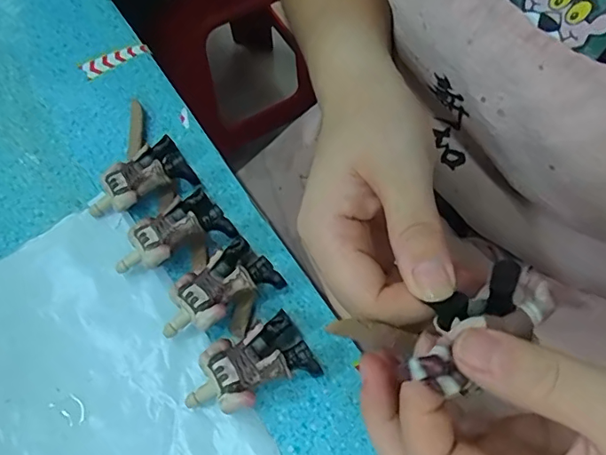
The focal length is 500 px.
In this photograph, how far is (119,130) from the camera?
1.024 feet

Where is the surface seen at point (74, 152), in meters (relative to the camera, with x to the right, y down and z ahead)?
(-0.140, -0.046, 0.305)

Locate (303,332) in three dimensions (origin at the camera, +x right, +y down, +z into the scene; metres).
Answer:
(0.000, 0.054, 0.255)

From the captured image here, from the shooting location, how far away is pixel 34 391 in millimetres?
237

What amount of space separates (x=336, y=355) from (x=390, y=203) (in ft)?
0.317

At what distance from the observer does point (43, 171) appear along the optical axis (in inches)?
11.68

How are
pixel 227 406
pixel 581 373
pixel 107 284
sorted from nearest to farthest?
1. pixel 581 373
2. pixel 227 406
3. pixel 107 284

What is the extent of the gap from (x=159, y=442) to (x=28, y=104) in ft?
0.749

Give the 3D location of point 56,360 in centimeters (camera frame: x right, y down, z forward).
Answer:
(-12.1, 6.5, 24.4)

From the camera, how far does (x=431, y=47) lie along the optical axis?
239 mm

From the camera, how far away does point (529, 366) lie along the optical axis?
15.2 cm

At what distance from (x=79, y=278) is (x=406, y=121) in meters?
0.187

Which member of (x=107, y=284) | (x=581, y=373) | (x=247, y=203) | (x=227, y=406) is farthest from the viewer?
(x=247, y=203)

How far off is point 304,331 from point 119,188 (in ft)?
0.420

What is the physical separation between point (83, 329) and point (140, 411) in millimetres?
52

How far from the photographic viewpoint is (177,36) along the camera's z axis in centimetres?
78.6

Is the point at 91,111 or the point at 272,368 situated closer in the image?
the point at 272,368

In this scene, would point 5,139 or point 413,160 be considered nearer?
point 413,160

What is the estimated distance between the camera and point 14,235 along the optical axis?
277 mm

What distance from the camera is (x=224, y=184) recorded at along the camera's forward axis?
29.8 centimetres

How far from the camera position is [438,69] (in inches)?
9.63

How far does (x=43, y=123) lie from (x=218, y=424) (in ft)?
0.705
